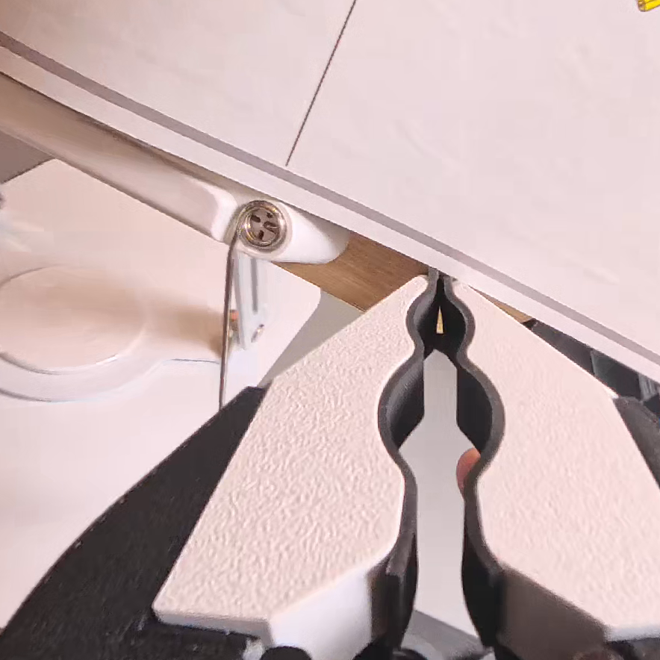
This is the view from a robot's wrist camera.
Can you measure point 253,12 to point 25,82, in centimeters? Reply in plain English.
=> Measured point to point, point 253,12 and point 25,82 are 4.9 cm apart.
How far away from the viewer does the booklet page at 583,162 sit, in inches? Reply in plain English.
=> The camera sees the booklet page at 583,162 at a depth of 5.0 in.
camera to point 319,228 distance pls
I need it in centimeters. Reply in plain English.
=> In this image, the depth of point 319,228 is roughly 14.2 cm.
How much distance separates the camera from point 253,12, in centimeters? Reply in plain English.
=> Point 253,12 is at a depth of 12.6 cm.
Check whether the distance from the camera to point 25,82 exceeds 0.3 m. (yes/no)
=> no
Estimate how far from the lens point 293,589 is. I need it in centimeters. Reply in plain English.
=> The camera sees point 293,589 at a depth of 6.8 cm.
